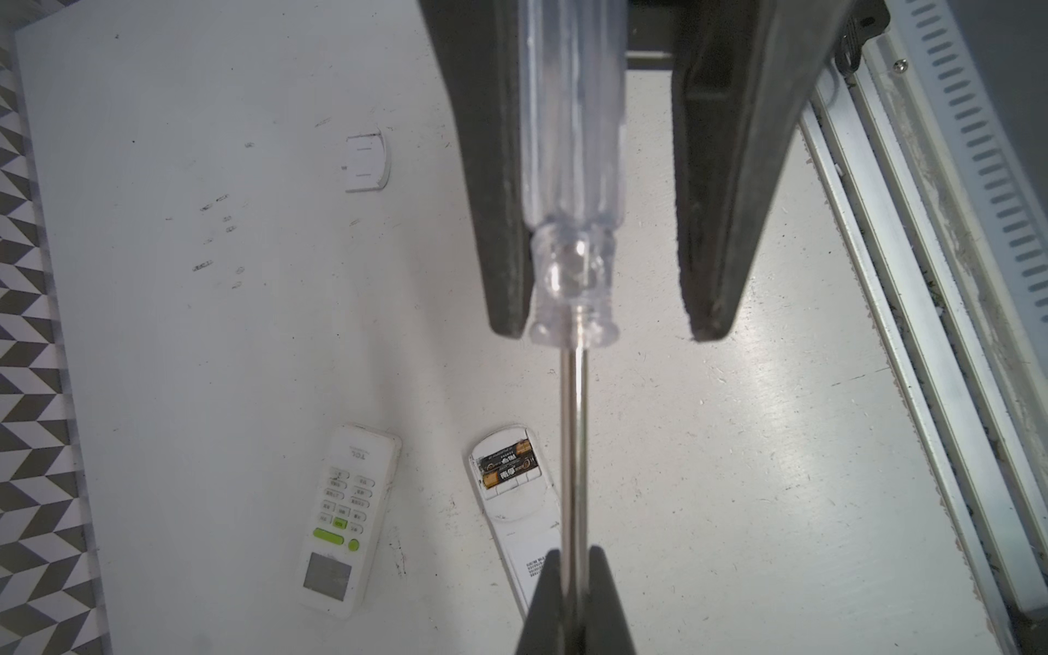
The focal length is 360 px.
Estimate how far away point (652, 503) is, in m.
0.288
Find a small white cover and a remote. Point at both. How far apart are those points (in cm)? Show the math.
Small white cover: at (367, 162), depth: about 33.5 cm
Remote: at (514, 511), depth: about 29.3 cm
Difference across the image: about 31.5 cm
Depth difference = 33.5 - 29.3 = 4.2 cm
Total distance = sqrt(difference across the image^2 + depth difference^2) = sqrt(31.5^2 + 4.2^2) = 31.8 cm
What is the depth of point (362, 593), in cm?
30.7
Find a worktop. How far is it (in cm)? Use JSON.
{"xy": [738, 454], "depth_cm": 28.4}
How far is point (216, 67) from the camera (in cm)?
36.3
